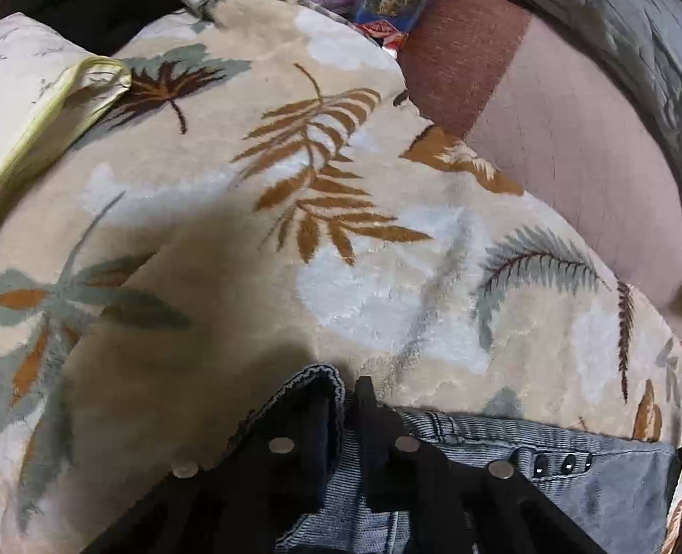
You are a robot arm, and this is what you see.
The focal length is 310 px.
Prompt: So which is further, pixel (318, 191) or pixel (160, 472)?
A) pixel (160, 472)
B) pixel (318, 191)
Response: B) pixel (318, 191)

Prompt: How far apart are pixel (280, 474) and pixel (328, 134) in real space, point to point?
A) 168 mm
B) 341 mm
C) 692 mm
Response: A) 168 mm

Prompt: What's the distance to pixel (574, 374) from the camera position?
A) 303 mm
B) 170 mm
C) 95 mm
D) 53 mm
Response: B) 170 mm

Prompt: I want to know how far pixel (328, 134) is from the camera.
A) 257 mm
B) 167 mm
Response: B) 167 mm

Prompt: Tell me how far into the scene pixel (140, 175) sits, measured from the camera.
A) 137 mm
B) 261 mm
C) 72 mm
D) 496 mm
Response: A) 137 mm

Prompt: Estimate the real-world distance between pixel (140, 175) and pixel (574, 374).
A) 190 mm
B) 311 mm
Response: B) 311 mm

